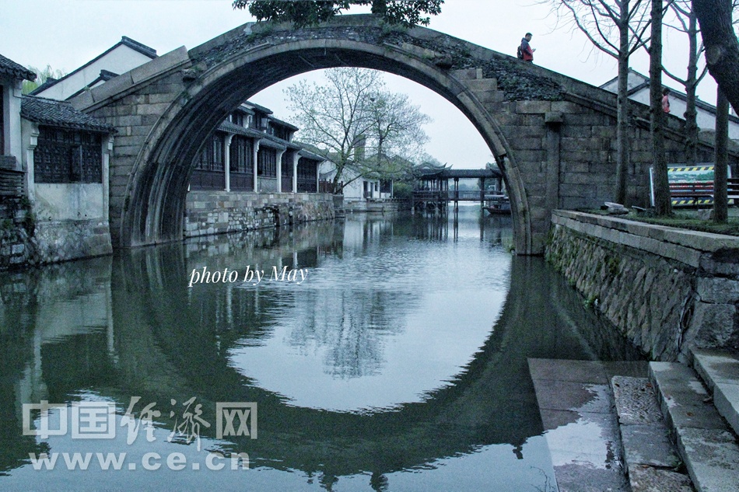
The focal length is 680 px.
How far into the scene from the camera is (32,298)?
11.1 m

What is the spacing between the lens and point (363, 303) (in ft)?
35.4

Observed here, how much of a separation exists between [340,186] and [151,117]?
29.3 m

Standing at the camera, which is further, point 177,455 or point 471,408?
point 471,408

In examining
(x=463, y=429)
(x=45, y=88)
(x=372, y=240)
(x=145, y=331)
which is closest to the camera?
(x=463, y=429)

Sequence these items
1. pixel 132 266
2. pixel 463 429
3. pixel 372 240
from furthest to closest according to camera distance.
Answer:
pixel 372 240, pixel 132 266, pixel 463 429

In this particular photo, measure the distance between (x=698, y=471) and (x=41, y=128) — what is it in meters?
16.5

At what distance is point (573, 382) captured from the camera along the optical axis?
6.18 metres

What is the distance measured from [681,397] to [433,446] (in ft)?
5.71

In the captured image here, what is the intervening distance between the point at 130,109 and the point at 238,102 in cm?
398

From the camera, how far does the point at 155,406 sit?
18.7ft

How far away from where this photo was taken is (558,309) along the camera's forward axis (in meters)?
10.4

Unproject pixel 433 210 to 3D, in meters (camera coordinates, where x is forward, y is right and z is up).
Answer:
(65.19, 6.16, 3.43)

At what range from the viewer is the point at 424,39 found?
18312 millimetres

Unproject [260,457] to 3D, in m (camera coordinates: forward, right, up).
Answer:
(4.70, -0.75, -1.46)

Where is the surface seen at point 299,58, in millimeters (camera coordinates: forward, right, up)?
(20188, -2092, 5570)

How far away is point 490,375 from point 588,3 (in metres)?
13.1

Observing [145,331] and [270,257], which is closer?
[145,331]

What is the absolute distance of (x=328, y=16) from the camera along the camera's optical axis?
43.4 feet

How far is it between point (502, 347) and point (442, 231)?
24224mm

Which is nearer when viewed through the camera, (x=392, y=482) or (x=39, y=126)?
(x=392, y=482)

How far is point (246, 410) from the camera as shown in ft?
18.4

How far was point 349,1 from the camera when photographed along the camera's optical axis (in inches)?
490
